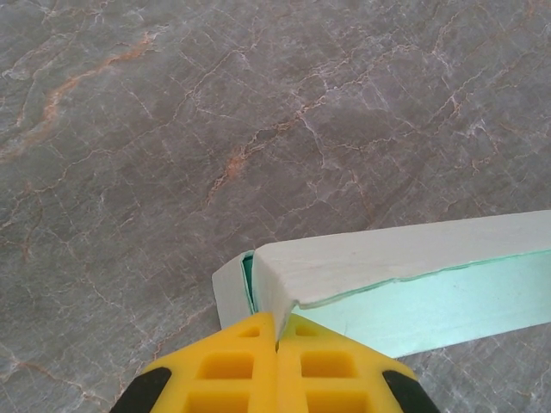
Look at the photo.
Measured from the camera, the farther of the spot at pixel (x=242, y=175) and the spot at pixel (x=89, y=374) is the spot at pixel (x=242, y=175).
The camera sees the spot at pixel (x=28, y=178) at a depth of 187 millimeters.
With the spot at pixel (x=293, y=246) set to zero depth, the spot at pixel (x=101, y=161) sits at 94 millimeters.
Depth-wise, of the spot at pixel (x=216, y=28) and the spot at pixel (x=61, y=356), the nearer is the spot at pixel (x=61, y=356).
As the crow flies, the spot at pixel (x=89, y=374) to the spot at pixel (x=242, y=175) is 138 millimeters.
